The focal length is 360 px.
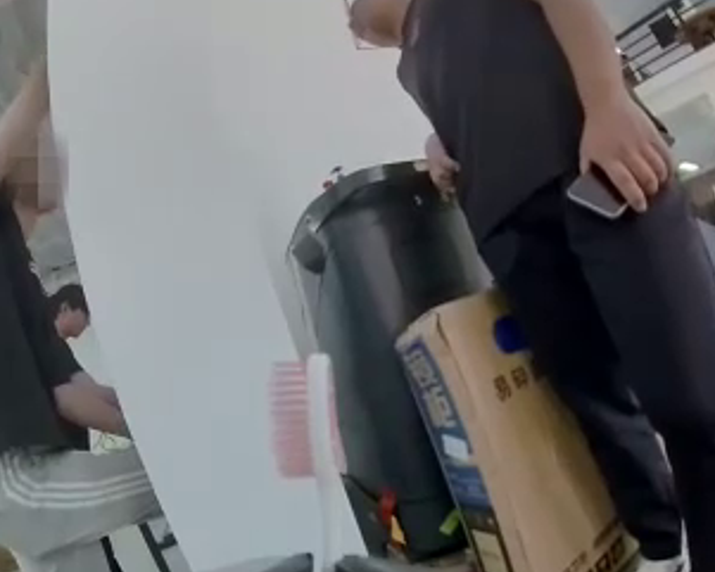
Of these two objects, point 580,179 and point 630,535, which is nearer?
point 580,179

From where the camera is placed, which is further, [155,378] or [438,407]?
[438,407]

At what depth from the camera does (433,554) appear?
69.1 cm

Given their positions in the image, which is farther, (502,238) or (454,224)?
(454,224)

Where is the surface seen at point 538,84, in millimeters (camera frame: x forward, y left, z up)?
(499, -264, 308)

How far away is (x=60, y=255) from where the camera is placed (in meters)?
3.064

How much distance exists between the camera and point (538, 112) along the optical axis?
50.7cm

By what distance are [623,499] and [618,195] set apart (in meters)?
0.573

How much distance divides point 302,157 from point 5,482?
1.370 meters

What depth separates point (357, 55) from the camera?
5.419 ft

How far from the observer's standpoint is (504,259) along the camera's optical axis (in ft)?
1.937

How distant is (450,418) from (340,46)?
1.746 metres

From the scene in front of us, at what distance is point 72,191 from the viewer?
41.1 centimetres

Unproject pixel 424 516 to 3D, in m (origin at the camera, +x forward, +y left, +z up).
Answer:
(0.704, -0.163, -0.519)

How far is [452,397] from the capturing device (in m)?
0.575

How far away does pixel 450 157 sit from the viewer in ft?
2.237

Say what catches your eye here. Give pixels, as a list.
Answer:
- pink-and-white toothbrush (321, 433)

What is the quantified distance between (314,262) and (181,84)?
0.497 m
